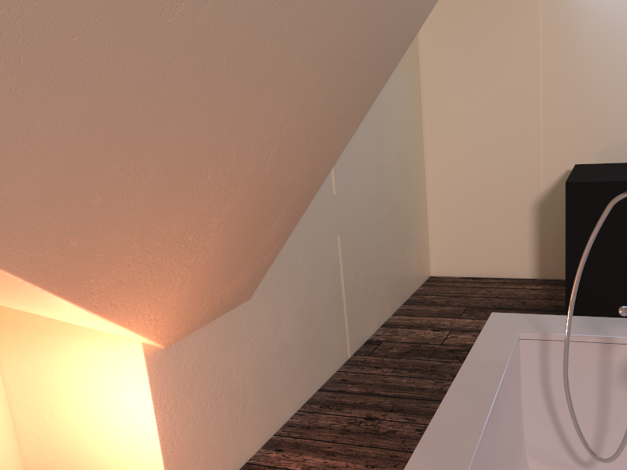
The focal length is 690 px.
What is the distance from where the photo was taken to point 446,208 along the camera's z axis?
4.51 meters

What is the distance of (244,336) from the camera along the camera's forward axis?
236 cm

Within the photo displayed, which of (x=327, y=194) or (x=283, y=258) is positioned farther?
(x=327, y=194)

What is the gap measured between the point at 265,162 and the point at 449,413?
75 cm

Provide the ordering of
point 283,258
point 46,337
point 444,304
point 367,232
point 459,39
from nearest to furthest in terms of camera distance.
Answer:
1. point 46,337
2. point 283,258
3. point 367,232
4. point 444,304
5. point 459,39

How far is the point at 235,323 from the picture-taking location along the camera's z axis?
2300 mm

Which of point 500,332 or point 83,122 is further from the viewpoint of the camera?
point 500,332

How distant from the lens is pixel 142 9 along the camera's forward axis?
904mm

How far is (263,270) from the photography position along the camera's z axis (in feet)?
7.49

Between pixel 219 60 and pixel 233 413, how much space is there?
4.80 ft

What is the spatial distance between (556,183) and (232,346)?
2.69 m

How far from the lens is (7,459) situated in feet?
7.04

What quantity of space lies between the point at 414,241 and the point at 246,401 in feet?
7.11

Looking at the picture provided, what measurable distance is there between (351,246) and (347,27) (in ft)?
6.08

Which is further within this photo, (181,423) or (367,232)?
(367,232)

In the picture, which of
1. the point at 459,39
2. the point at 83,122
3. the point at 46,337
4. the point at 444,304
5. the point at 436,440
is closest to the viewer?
the point at 83,122

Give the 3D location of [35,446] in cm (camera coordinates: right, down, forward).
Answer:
(-86, 66, 215)

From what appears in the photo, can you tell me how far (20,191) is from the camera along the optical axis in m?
0.94

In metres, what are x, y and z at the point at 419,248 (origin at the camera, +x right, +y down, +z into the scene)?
(0.69, 0.09, 4.41)

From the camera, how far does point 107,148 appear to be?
1.04 m

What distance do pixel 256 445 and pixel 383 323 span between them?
144cm

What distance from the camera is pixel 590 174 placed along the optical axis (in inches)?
131

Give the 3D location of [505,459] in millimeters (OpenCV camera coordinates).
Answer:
(375, 439, 1308)
